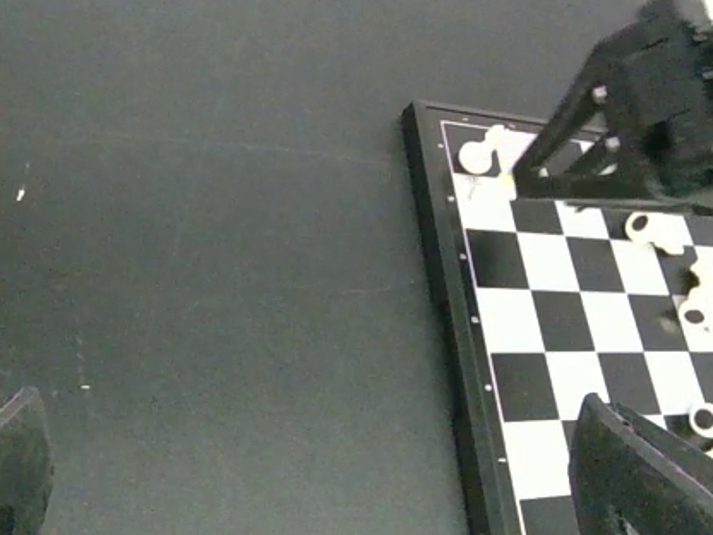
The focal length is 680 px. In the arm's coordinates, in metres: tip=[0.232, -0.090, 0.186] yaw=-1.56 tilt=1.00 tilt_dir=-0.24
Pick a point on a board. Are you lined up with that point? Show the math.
Board: at (559, 307)
Where the gripper would land if it went straight down: (137, 521)
Offset right in the image ≈ 0.192 m
Offset up in the image ≈ 0.103 m
Image right, in the arm's axes = (cos(yaw), sin(yaw)) = (cos(-1.56), sin(-1.56)) = (0.011, -1.000)
Image up, in the arm's axes = (-sin(yaw), cos(yaw)) = (1.000, 0.011)
Move = offset right × image right + offset up × image up = 0.192 × (0.011, -1.000) + 0.103 × (1.000, 0.011) = (0.105, -0.191) m
Target = tip + move = (0.232, -0.090) + (0.105, -0.191) = (0.337, -0.281) m
Length of the move = √(0.105² + (-0.191)²) = 0.218 m
Lined up (within 0.02 m)? 0.218 ≥ 0.02, so no
